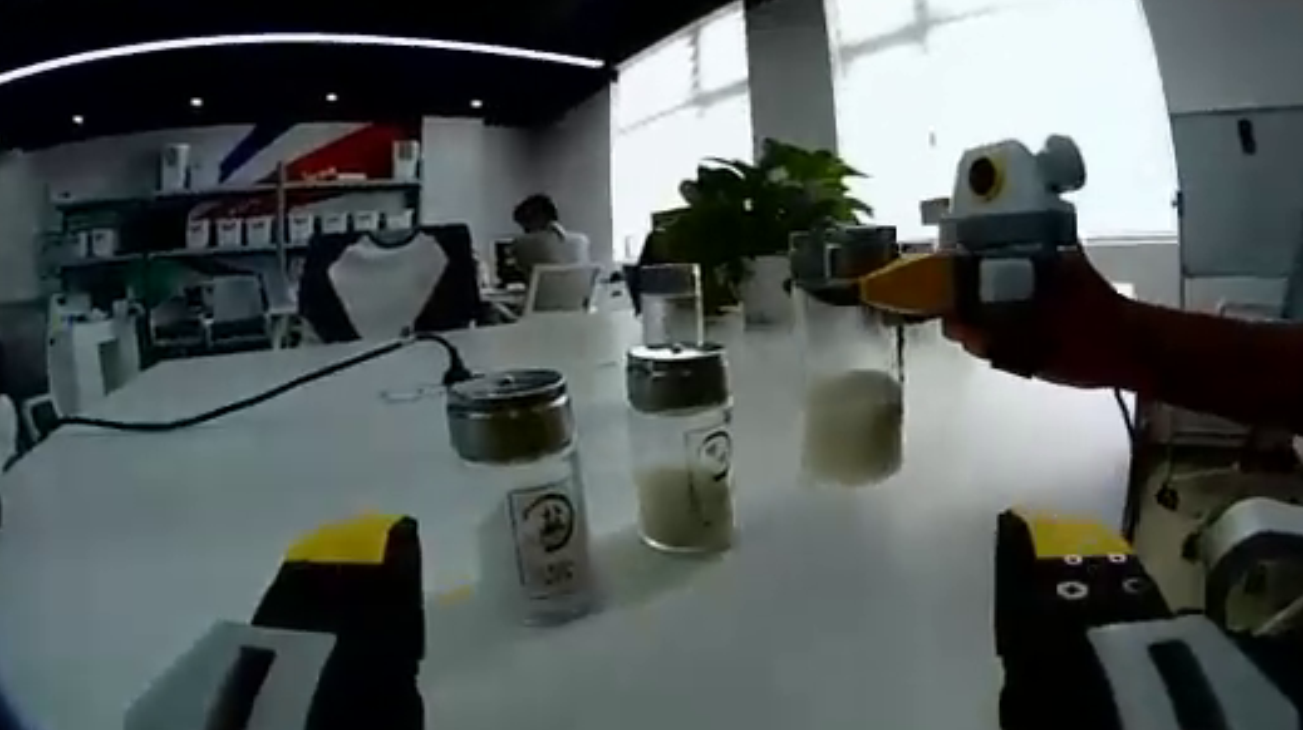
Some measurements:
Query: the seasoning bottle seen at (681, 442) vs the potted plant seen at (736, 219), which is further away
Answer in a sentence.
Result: Measured from the camera, the farther of the seasoning bottle seen at (681, 442) and the potted plant seen at (736, 219) is the potted plant.
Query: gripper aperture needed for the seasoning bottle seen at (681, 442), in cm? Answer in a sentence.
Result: Measured across, the seasoning bottle seen at (681, 442) comes to 4 cm.
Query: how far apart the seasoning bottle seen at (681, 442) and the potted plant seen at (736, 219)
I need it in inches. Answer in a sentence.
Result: The direct distance between the seasoning bottle seen at (681, 442) and the potted plant seen at (736, 219) works out to 33 in.
